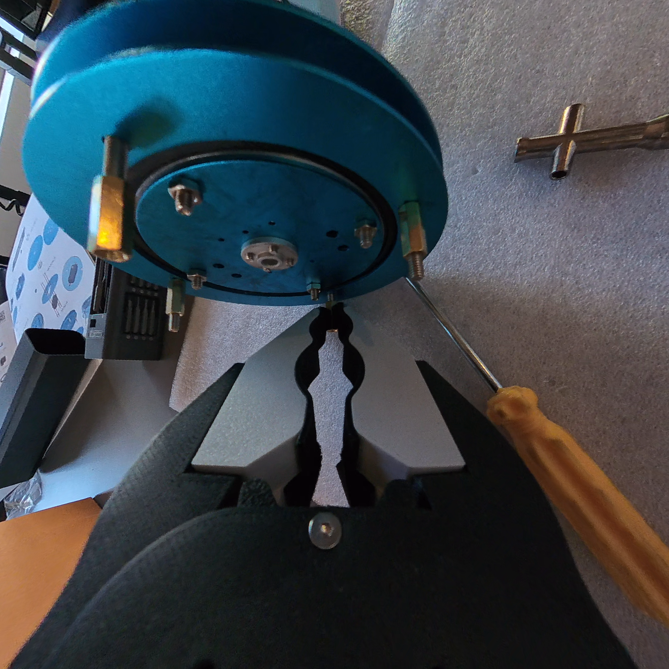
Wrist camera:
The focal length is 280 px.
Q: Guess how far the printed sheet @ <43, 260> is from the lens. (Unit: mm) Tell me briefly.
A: Approximately 346 mm.
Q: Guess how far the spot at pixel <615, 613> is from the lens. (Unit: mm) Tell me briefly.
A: Approximately 92 mm.
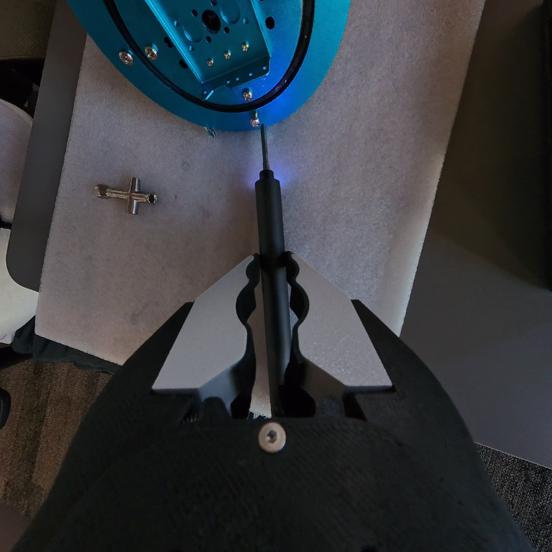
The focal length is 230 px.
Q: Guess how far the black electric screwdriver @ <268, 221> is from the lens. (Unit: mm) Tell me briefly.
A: Approximately 143 mm.
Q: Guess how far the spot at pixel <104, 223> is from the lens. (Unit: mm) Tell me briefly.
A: Approximately 184 mm.
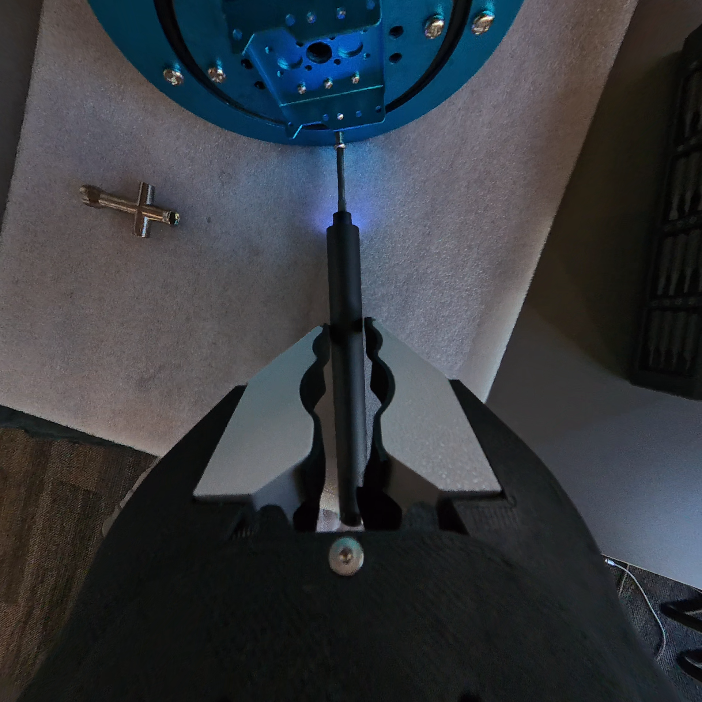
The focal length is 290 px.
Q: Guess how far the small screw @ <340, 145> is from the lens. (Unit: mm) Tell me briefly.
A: Approximately 142 mm.
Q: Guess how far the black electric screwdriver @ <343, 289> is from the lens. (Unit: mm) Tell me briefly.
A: Approximately 142 mm.
